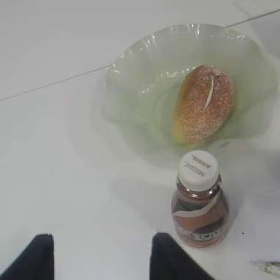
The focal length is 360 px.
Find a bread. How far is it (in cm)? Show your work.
Pixel: (203, 103)
Endpoints: (195, 143), (214, 66)
Size in the image = √((214 − 195)² + (143 − 66)²) = 79 px
True size ≈ 10.1 cm
Distance = focal length × true size / size in the image = 360 × 10.1 / 79 = 46.0 cm
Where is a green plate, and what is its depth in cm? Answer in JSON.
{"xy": [130, 95], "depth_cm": 52.3}
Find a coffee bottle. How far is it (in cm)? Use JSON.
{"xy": [198, 200], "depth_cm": 31.3}
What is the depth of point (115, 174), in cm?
49.8
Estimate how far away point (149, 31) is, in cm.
60.6
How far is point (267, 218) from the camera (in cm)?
42.0
